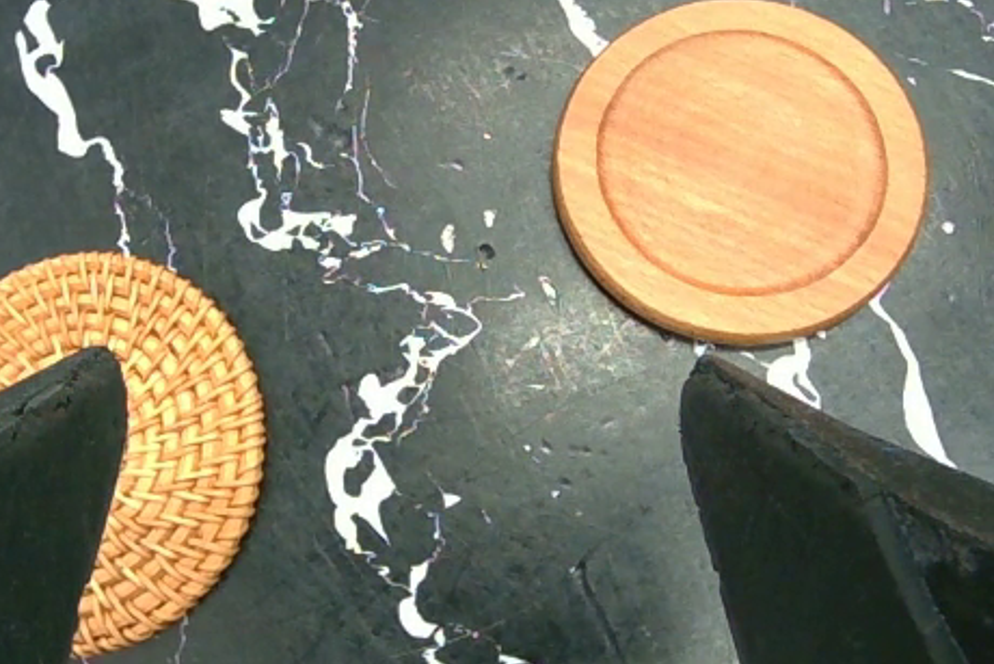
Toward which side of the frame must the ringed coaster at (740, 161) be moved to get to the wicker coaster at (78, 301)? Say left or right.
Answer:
Left.
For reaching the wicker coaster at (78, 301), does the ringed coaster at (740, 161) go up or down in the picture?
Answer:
Down.
